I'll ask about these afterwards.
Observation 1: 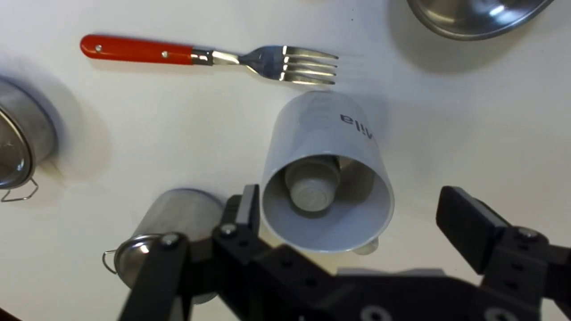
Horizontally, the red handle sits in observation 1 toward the left.
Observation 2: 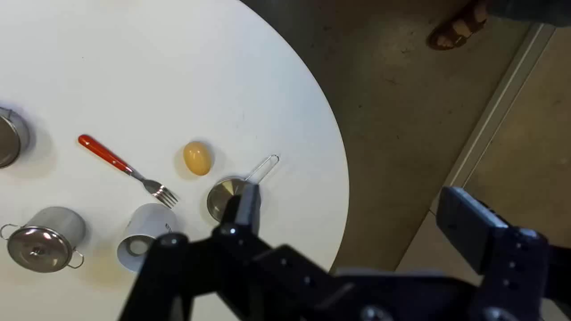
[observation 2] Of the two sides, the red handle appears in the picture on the left.
